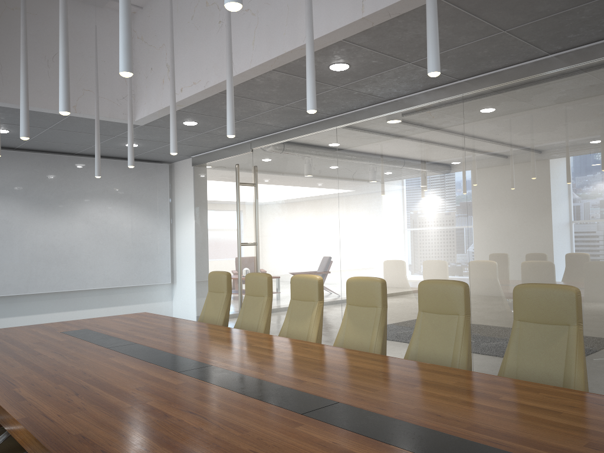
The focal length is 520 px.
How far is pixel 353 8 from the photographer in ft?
13.8

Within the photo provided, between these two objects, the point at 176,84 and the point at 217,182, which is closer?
the point at 176,84

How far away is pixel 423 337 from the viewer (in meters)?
4.11

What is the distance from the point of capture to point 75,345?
4503 mm

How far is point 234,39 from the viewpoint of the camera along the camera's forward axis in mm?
5476

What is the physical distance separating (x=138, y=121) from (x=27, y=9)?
72.9 inches

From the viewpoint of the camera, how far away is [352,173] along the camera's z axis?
282 inches

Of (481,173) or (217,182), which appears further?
(217,182)

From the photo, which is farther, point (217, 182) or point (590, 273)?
point (217, 182)

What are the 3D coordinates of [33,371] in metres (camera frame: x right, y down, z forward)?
(-1.83, 0.99, 3.56)

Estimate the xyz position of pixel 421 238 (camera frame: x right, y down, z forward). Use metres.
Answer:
(1.44, 0.15, 6.32)

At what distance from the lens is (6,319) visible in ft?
29.5

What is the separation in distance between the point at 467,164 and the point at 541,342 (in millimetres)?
2837

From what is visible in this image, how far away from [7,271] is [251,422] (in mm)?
7976

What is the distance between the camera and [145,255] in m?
10.5

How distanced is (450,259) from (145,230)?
6.61m

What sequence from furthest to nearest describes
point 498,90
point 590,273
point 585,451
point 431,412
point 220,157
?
point 220,157, point 498,90, point 590,273, point 431,412, point 585,451

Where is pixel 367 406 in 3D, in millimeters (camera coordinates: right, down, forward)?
(328, 899, 2609)

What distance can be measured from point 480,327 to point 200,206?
20.0 feet

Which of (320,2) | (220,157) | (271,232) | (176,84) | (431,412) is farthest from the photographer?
(220,157)

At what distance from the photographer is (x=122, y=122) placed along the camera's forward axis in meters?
7.36

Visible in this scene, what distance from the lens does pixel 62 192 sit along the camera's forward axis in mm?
9483

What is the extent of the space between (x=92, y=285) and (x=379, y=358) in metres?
7.54
